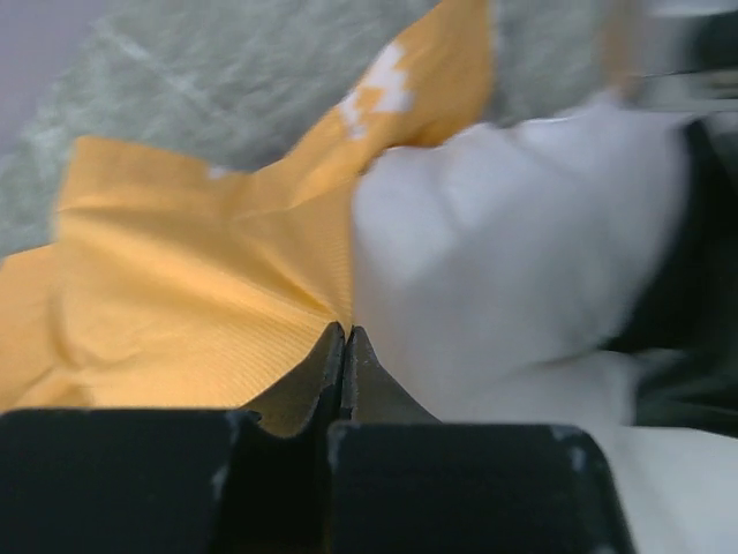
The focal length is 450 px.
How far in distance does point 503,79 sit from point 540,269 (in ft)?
0.612

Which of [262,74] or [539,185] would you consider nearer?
[539,185]

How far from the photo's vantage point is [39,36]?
0.367m

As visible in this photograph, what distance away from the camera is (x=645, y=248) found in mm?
183

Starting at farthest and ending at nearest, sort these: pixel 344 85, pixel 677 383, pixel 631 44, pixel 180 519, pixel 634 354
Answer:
1. pixel 344 85
2. pixel 634 354
3. pixel 677 383
4. pixel 631 44
5. pixel 180 519

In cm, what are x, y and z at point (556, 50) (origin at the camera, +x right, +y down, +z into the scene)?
(13.2, -16.0, 31.1)

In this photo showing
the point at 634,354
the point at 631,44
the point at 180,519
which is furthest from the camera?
the point at 634,354

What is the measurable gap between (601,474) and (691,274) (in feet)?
0.563

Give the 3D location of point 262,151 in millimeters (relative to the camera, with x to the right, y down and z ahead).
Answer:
(-85, -104, 365)

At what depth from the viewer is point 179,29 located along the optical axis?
0.370m

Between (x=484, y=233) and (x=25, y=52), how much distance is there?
410mm

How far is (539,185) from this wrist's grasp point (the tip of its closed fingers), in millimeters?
111

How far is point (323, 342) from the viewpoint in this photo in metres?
0.123

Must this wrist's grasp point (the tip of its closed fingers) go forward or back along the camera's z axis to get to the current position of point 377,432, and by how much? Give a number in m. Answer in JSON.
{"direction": "back", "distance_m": 0.116}

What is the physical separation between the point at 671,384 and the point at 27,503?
0.613 feet

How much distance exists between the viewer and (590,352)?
0.654 feet

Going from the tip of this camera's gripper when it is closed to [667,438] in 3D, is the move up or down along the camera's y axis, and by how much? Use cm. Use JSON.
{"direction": "down", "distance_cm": 4.4}

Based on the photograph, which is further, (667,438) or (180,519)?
(667,438)

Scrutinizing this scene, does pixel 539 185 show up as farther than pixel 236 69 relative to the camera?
No

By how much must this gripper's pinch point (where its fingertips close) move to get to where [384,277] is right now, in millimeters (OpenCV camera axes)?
(14, -19, 55)

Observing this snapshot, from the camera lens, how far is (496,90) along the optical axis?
1.059ft

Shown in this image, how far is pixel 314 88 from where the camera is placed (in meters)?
0.350

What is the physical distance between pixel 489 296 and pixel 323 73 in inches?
9.43

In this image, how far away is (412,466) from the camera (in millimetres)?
31

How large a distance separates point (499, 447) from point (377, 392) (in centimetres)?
5.7

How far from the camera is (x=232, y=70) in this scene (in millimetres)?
363

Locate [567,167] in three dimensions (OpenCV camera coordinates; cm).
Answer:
(8.7, -4.9, 19.6)
